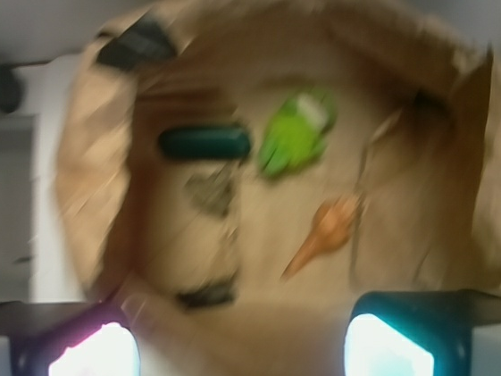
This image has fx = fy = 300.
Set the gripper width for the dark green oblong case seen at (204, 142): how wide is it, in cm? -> approx. 2.5 cm
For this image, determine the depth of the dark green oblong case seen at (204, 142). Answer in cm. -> approx. 22.2 cm
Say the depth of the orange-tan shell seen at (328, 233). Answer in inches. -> approx. 8.7 in
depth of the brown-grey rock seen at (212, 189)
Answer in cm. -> approx. 21.5 cm
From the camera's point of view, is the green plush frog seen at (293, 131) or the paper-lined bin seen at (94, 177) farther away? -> the green plush frog
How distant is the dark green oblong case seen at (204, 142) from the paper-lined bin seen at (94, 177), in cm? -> approx. 10.5 cm
